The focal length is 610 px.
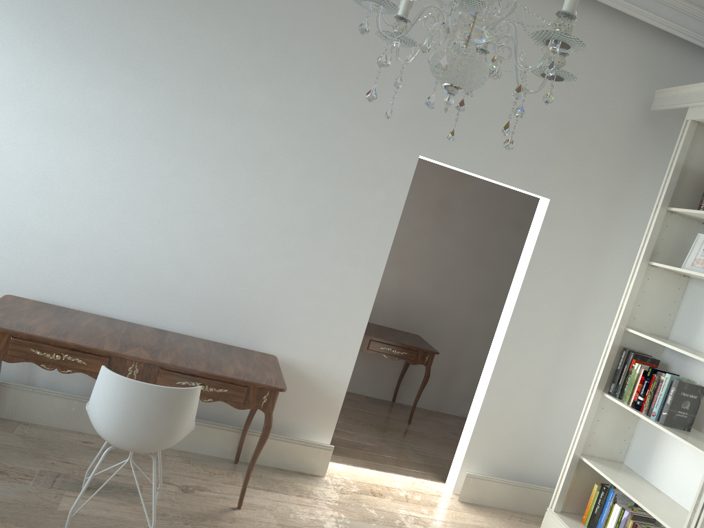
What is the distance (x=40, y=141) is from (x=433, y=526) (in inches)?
117

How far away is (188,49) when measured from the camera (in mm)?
3211

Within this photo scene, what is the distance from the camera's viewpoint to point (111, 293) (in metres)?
3.33

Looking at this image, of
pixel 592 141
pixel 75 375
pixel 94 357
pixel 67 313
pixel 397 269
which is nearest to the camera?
pixel 94 357

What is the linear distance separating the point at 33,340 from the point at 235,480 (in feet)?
4.26

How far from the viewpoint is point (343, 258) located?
3.58 metres

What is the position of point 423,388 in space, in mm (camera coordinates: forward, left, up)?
(5035, -588, -1025)

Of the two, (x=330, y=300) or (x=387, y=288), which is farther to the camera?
(x=387, y=288)

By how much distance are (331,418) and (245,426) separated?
0.54 meters

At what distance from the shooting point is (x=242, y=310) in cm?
350

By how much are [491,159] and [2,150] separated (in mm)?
2682

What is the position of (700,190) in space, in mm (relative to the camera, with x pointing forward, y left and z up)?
(3570, -2039, 429)

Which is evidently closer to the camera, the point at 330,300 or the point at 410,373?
the point at 330,300

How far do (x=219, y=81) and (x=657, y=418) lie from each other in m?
2.96

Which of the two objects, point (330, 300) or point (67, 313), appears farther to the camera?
point (330, 300)

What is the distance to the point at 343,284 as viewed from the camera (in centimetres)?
360

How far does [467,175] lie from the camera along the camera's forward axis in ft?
17.7

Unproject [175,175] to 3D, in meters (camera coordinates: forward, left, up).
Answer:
(3.30, 0.95, 0.48)

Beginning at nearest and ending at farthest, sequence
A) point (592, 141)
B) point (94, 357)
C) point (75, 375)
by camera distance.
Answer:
point (94, 357)
point (75, 375)
point (592, 141)

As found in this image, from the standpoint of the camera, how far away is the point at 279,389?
116 inches

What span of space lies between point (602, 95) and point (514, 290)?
1.32m

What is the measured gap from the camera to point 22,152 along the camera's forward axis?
3119mm

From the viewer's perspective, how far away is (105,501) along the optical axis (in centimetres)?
277
